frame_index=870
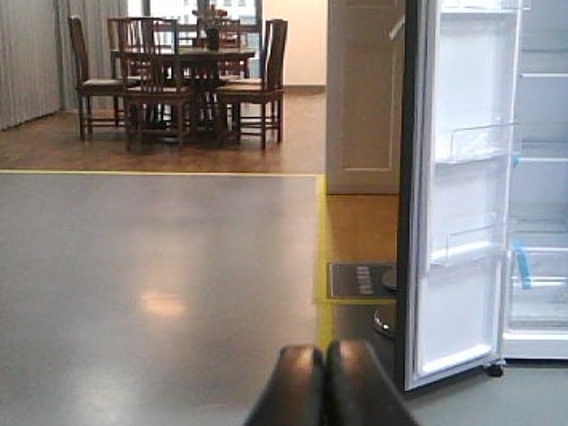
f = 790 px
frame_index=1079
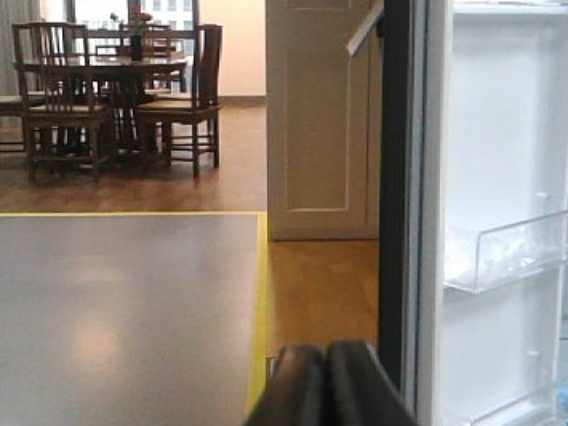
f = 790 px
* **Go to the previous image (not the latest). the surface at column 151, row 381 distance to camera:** 2.2 meters
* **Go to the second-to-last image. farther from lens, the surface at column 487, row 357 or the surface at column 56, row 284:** the surface at column 56, row 284
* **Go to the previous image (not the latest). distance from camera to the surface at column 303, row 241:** 3.6 meters
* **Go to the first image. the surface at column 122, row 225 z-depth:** 3.9 meters
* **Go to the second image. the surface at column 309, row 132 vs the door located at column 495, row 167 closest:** the door located at column 495, row 167
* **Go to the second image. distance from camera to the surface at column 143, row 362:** 2.4 meters
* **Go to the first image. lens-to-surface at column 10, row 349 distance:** 2.5 meters
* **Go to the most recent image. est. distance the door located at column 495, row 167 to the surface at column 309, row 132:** 2.6 meters
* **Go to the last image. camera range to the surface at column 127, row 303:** 3.0 meters
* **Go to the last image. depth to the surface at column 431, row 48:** 1.0 meters
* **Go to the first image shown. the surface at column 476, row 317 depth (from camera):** 2.1 meters
